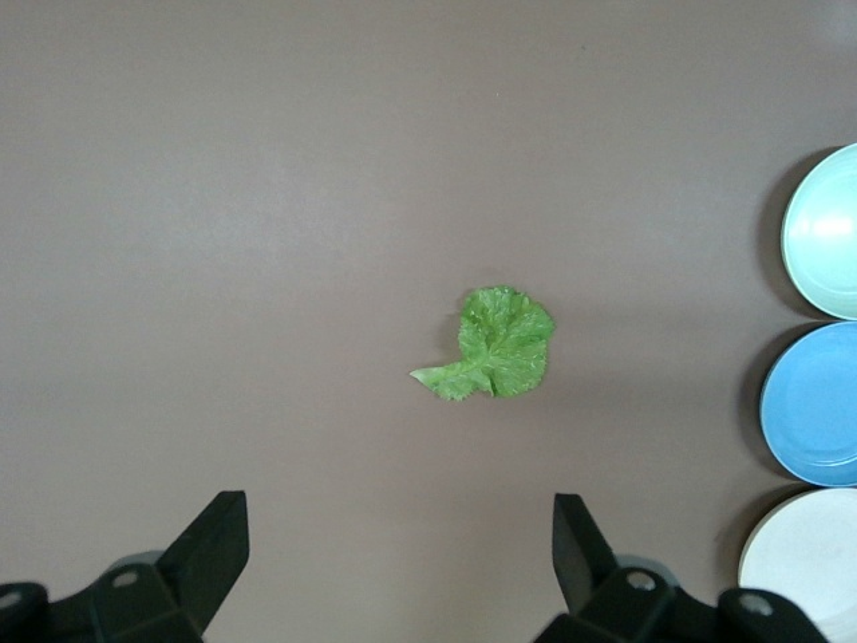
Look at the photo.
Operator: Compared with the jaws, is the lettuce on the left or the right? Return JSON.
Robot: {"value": "right"}
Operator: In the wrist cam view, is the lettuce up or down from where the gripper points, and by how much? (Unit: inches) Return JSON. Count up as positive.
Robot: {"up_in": 0.2}
